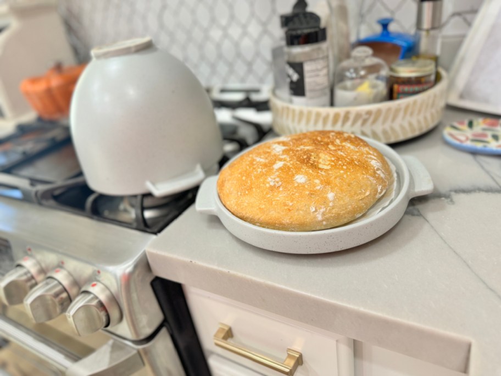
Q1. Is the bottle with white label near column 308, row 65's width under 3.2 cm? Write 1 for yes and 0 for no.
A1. 0

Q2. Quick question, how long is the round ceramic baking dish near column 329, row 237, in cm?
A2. 32.0 cm.

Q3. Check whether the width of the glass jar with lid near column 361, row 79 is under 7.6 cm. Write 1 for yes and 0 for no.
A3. 0

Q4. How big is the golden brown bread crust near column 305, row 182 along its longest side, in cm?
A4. 24.6 cm.

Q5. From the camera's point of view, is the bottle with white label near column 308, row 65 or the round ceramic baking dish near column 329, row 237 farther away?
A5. The bottle with white label.

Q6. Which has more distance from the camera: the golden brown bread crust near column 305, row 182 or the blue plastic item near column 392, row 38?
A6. The blue plastic item.

